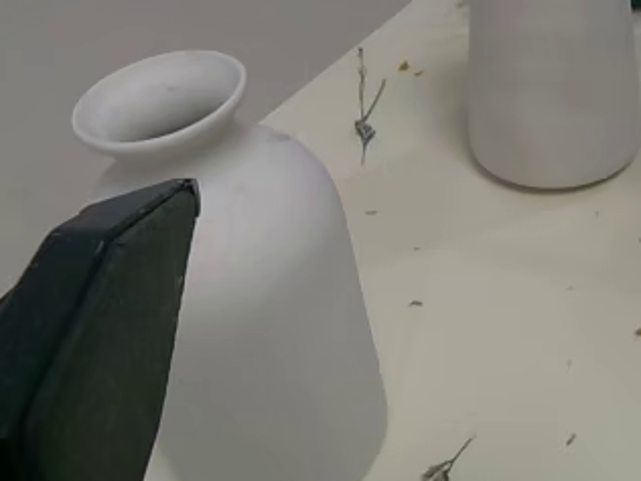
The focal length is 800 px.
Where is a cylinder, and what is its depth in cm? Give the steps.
Pixel: (552, 53)
Edges: (471, 15), (629, 15)
Apparent span = 629 − 471 = 158 px
True span ≈ 6.3 cm
Depth = focal length × true span / apparent span = 800 × 6.3 / 158 = 31.9 cm
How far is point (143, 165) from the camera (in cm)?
18.8
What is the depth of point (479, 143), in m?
0.361
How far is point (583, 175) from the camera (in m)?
0.343
